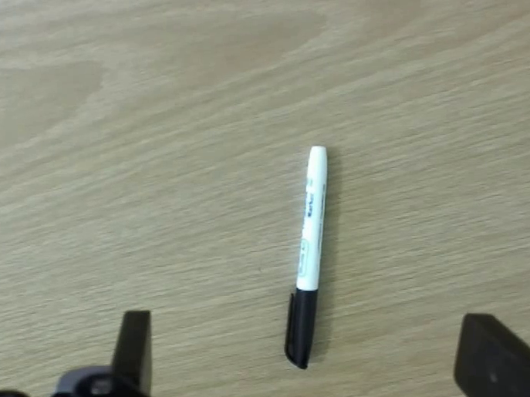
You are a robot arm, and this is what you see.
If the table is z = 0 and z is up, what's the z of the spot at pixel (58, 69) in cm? 0.0
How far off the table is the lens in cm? 34.2
